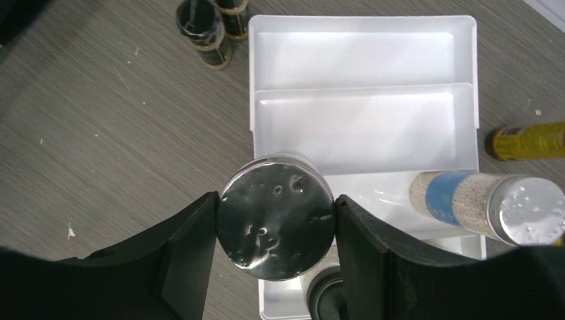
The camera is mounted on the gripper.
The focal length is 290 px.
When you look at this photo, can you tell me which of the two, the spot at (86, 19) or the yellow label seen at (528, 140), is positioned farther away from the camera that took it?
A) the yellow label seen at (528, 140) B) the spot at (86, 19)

B

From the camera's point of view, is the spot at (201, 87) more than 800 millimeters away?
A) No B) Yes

A

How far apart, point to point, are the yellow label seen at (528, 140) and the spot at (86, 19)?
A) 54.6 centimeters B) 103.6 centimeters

A

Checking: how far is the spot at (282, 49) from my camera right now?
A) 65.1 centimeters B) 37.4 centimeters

B

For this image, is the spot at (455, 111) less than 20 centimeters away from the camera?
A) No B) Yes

A

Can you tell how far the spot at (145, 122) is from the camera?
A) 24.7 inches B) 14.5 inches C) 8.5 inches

B

